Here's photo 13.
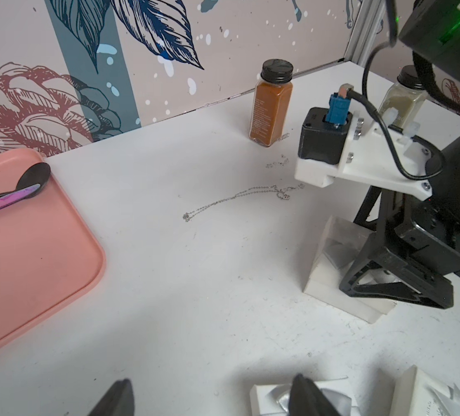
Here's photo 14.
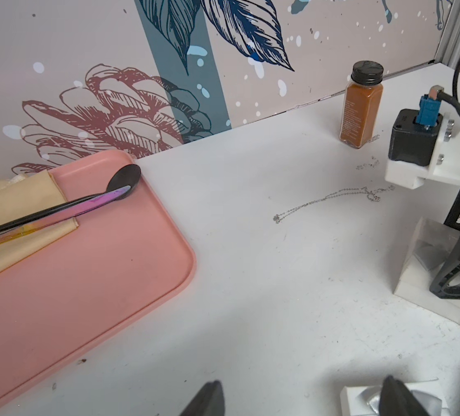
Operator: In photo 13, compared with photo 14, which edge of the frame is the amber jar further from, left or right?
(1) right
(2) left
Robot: 1
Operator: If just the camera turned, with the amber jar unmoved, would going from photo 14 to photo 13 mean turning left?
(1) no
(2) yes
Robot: 1
